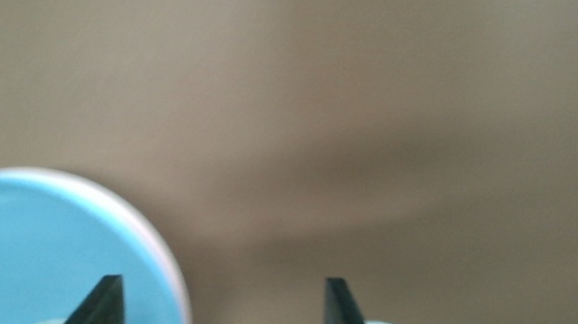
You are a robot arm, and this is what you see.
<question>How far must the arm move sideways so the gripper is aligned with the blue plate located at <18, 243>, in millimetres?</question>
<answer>Left 141 millimetres.</answer>
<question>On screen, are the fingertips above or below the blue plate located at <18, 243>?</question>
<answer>Below.</answer>
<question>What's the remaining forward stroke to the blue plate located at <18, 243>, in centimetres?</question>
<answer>9.4 centimetres.</answer>
